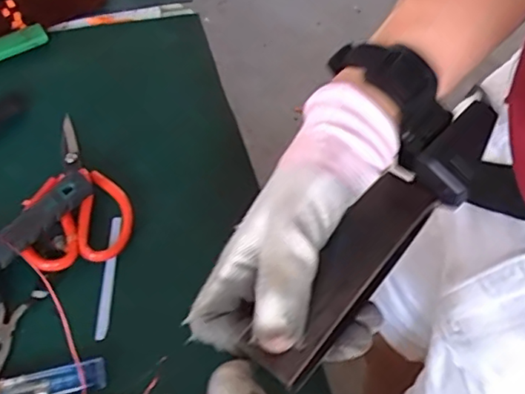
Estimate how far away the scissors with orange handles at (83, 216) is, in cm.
50.7
